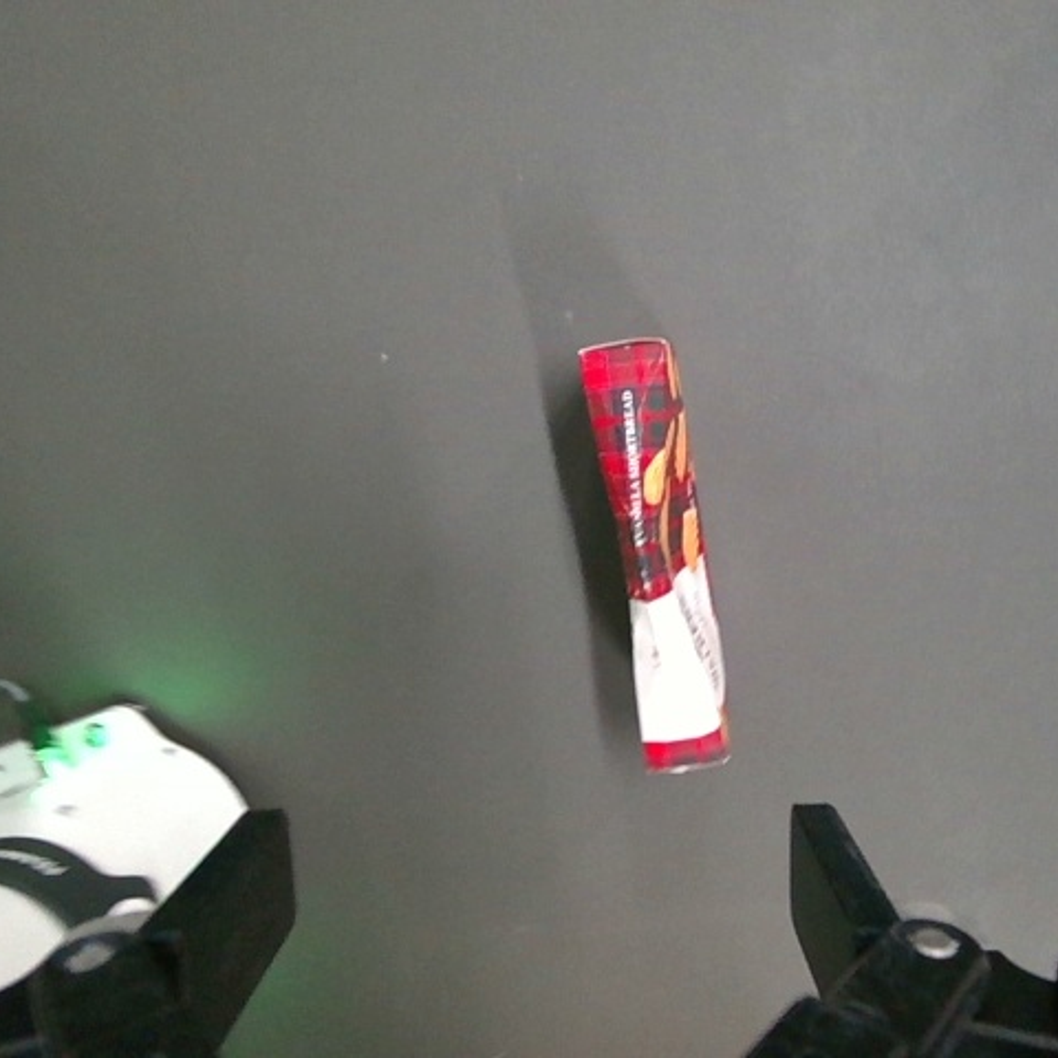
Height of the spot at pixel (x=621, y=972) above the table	0 mm
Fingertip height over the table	357 mm
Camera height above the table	509 mm
